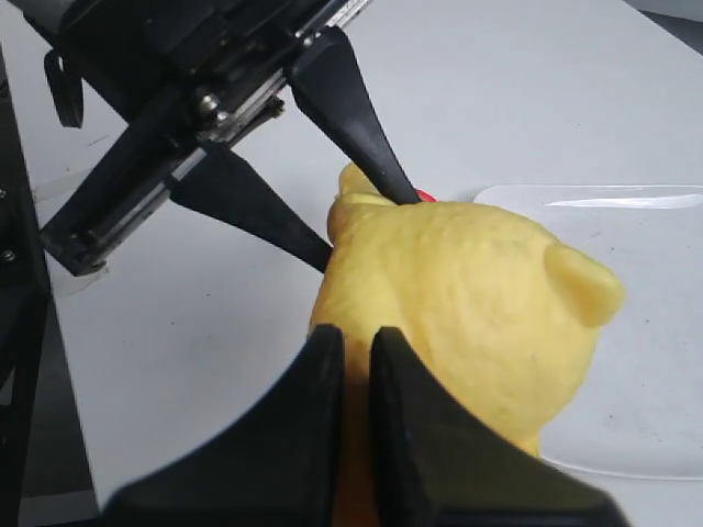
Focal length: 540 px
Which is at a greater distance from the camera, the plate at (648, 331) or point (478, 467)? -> the plate at (648, 331)
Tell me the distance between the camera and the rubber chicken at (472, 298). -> around 14.1 cm
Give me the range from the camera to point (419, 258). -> around 14.7 cm
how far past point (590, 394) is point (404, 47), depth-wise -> around 21.7 cm
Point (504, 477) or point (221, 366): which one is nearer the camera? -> point (504, 477)
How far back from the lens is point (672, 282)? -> around 42.2 cm
